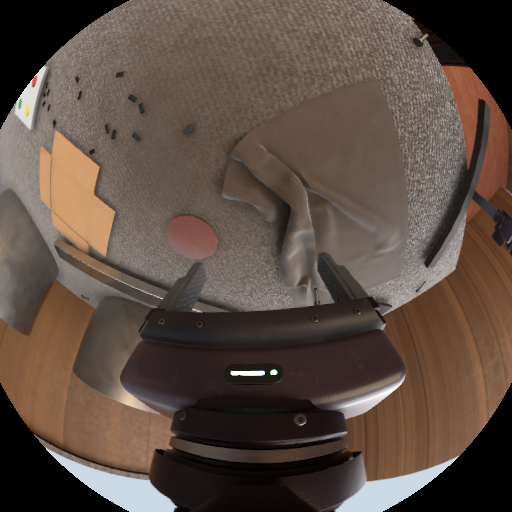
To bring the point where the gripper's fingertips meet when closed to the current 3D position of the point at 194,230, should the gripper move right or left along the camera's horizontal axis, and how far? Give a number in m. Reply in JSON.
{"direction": "left", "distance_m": 0.098}

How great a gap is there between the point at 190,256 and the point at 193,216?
83 mm

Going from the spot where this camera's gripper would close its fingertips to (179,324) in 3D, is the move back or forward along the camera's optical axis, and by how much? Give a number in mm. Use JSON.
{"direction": "back", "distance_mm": 94}

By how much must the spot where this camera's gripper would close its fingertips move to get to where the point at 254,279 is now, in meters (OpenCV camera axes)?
(-0.007, 0.036, 0.173)

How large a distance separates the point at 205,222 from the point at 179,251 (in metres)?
0.082

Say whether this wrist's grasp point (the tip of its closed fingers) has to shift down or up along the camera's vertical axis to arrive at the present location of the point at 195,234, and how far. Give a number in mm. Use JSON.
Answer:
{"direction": "up", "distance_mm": 43}

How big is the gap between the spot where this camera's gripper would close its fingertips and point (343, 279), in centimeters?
7.9

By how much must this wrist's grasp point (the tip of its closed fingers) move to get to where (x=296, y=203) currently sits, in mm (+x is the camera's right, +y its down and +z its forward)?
(42, -70, 23)

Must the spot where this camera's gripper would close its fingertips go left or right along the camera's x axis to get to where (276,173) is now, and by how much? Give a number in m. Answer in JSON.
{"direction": "right", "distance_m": 0.020}

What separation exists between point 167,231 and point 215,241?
0.082 meters

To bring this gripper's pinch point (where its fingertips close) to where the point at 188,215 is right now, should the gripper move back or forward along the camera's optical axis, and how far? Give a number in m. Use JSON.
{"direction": "forward", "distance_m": 0.069}

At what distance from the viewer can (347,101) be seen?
0.386ft

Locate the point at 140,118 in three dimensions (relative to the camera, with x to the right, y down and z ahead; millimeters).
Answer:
(-144, -171, 130)

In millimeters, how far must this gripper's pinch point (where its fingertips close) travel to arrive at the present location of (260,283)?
187

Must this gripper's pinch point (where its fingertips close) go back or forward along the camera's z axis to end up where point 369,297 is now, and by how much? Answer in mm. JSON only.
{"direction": "back", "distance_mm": 77}

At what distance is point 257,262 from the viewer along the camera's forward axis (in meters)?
0.302

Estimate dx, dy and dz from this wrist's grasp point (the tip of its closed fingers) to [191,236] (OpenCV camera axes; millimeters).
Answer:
(-106, -41, 93)

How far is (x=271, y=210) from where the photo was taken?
0.218m

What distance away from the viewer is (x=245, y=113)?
142mm

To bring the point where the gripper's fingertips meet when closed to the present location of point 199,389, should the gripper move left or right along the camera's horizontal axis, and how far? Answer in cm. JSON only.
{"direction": "left", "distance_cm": 2.2}
